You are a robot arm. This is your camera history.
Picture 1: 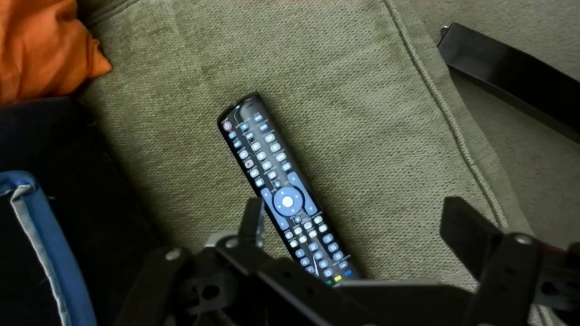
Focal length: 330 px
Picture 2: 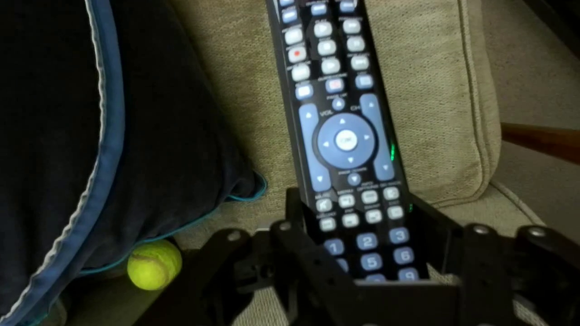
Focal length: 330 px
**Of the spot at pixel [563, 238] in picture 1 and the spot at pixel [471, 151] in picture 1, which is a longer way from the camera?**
The spot at pixel [563, 238] in picture 1.

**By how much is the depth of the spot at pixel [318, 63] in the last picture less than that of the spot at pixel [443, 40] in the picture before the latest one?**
38.9 cm.

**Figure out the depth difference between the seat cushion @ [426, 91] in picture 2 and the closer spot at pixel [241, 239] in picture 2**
21.7 cm.

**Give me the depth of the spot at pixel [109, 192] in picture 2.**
23.3 cm.

